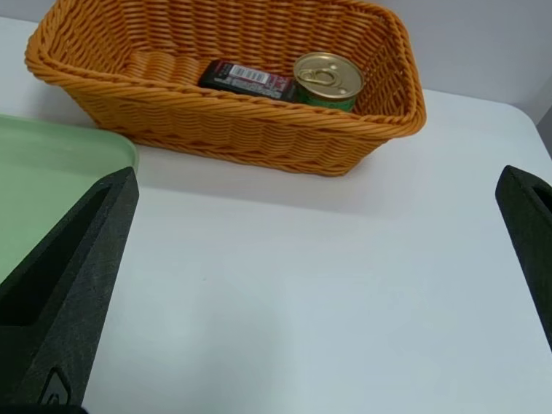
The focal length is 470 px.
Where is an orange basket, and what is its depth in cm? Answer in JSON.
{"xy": [146, 18], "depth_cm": 46.0}
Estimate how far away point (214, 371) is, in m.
0.29
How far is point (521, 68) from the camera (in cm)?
51.9
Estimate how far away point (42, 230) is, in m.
0.33
